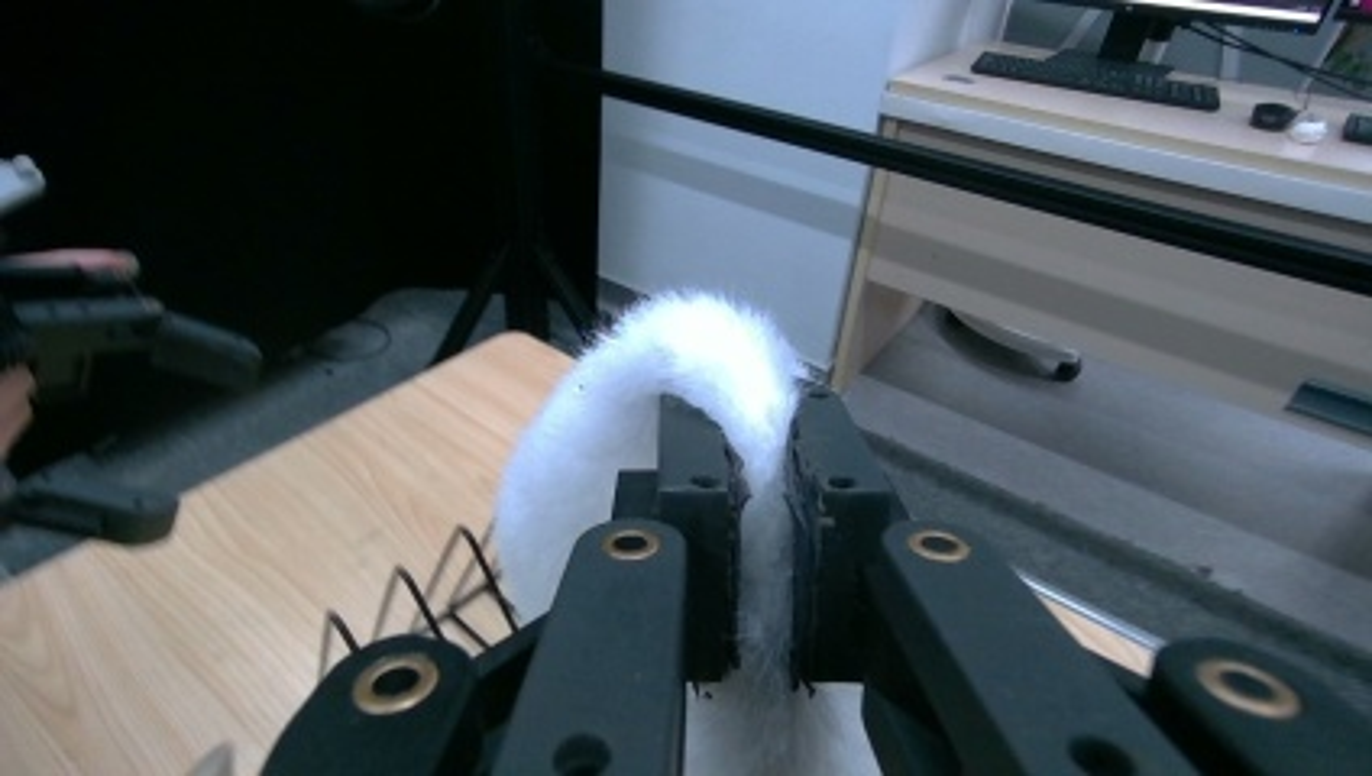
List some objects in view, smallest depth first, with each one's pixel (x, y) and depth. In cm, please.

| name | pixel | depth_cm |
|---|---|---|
| wooden desk | [202, 638] | 45.7 |
| black computer mouse | [1270, 118] | 110.0 |
| wooden desk | [1240, 334] | 115.9 |
| black keyboard | [1140, 82] | 128.5 |
| black tripod stand | [529, 269] | 164.0 |

